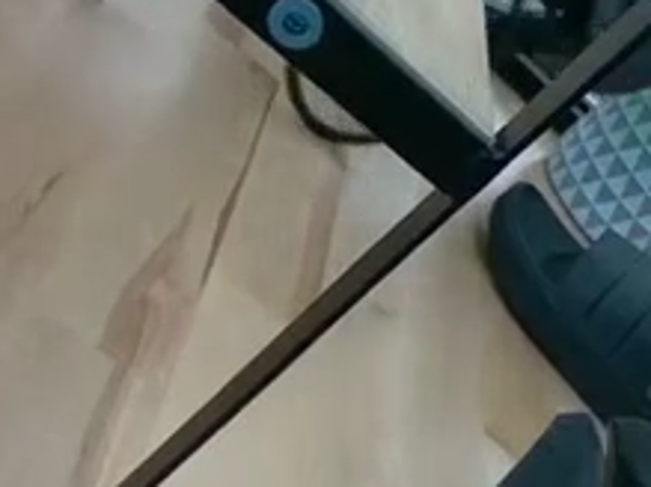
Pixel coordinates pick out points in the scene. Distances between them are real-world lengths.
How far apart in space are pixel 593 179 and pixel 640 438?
548 millimetres

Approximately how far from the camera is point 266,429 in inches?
11.79

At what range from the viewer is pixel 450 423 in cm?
37.2

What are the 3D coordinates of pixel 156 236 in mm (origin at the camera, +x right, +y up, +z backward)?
(-52, 2, -327)

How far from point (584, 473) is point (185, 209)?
10.75 inches

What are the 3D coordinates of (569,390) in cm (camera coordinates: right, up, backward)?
(12.1, -7.3, -46.5)

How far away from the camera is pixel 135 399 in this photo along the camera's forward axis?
0.278 metres

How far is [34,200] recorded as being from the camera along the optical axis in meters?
0.303

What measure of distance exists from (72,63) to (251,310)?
107 mm

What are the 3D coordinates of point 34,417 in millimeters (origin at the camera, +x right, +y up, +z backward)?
(-70, -43, -254)

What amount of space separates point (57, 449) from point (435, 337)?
0.620 ft

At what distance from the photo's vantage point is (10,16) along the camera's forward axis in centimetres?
35.2

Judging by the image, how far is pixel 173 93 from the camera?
388 millimetres

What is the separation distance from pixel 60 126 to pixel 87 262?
0.181 feet

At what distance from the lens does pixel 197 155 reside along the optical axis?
1.223 ft

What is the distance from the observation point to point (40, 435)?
0.824 feet

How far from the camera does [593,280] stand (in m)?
0.498

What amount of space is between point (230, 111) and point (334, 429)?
14.8cm
